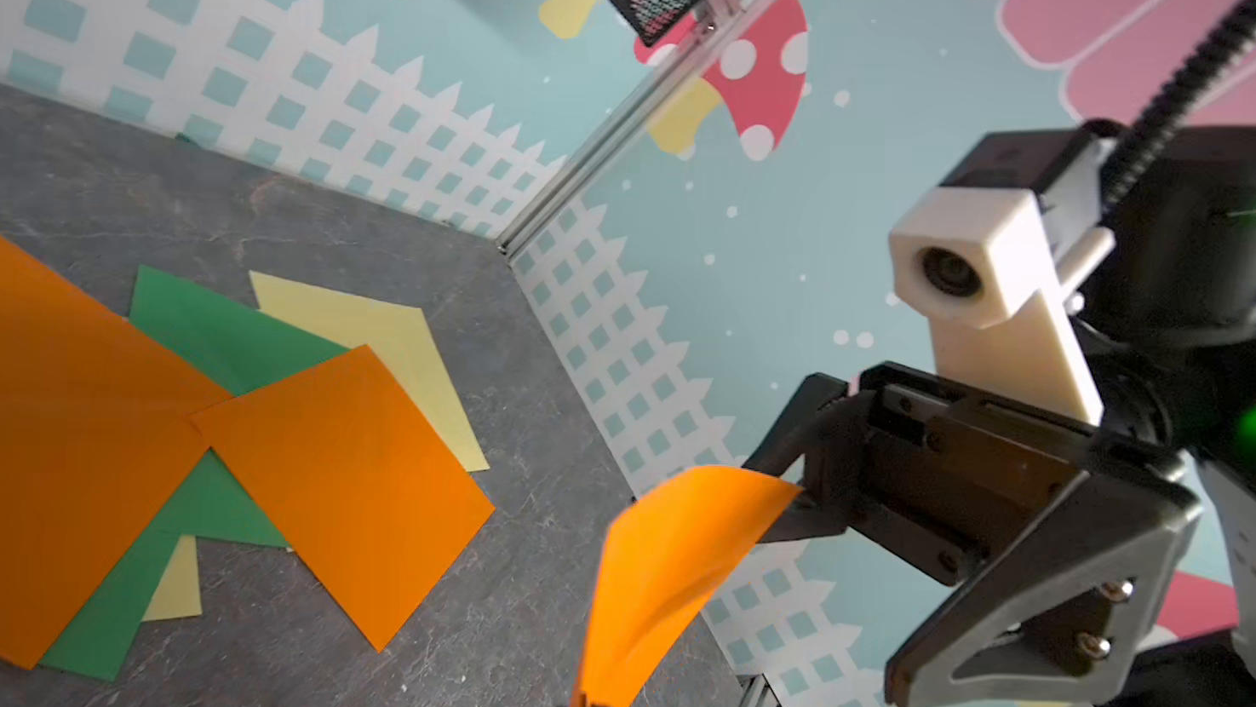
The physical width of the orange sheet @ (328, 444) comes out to 7.5 inches.
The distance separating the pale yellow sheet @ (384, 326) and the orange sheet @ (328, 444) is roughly 6.5 inches.
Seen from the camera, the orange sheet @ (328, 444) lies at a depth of 17.5 inches.
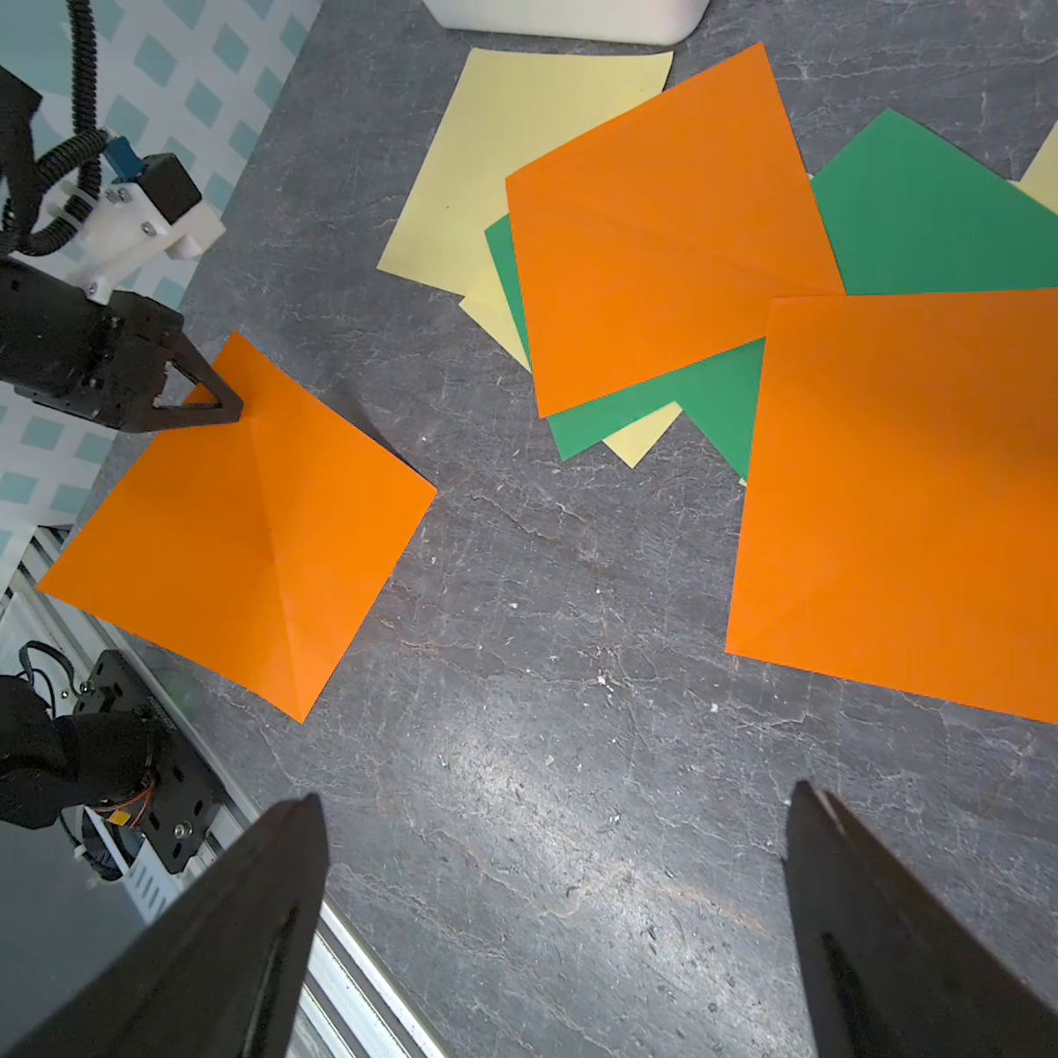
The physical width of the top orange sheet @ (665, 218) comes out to 7.5 inches.
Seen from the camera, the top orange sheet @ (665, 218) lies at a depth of 15.3 inches.
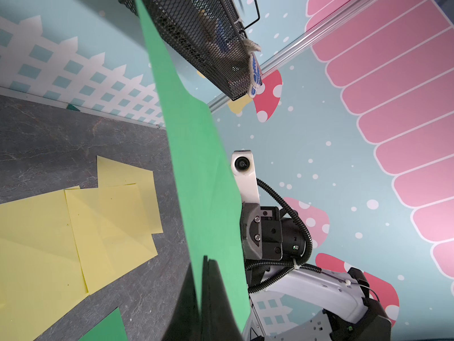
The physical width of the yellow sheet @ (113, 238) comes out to 7.1 inches.
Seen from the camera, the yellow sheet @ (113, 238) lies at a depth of 16.7 inches.
